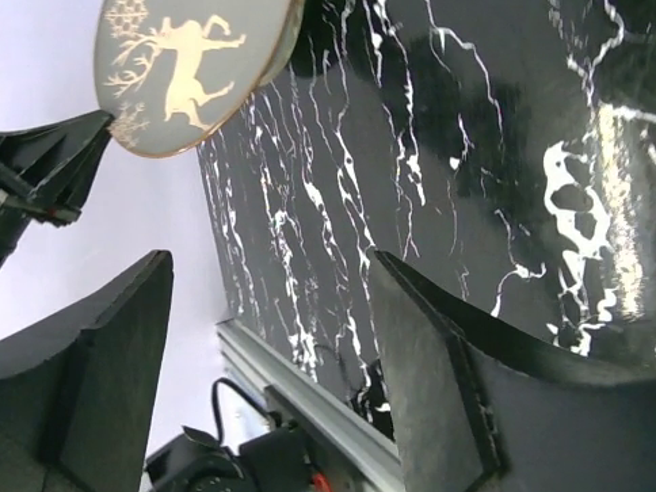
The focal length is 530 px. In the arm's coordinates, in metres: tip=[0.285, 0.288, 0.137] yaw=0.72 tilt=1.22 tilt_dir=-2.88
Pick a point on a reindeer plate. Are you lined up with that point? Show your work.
Reindeer plate: pixel (199, 19)
Going straight down, the gripper lands at: (584, 190)
Offset right in the image ≈ -0.271 m
Offset up in the image ≈ 0.032 m
Image right, in the arm's axes = (cos(yaw), sin(yaw)) = (cos(0.72), sin(0.72)) = (0.752, 0.659)
Image up, in the arm's axes = (-sin(yaw), cos(yaw)) = (-0.659, 0.752)
Move = offset right · image right + offset up · image up = -0.271 · (0.752, 0.659) + 0.032 · (-0.659, 0.752) = (-0.225, -0.155) m
Target = tip + move = (0.285, 0.288) + (-0.225, -0.155) = (0.060, 0.133) m
Distance to move = √((-0.225)² + (-0.155)²) = 0.273 m
Lined up (within 0.02 m)? 0.273 ≥ 0.02, so no
